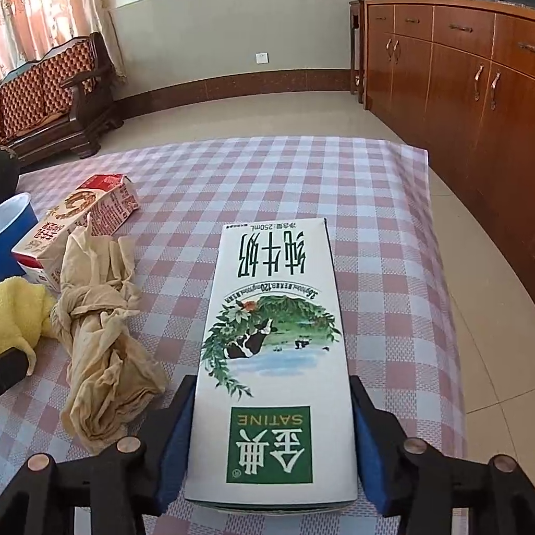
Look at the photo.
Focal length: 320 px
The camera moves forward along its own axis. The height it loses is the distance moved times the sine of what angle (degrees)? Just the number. 44
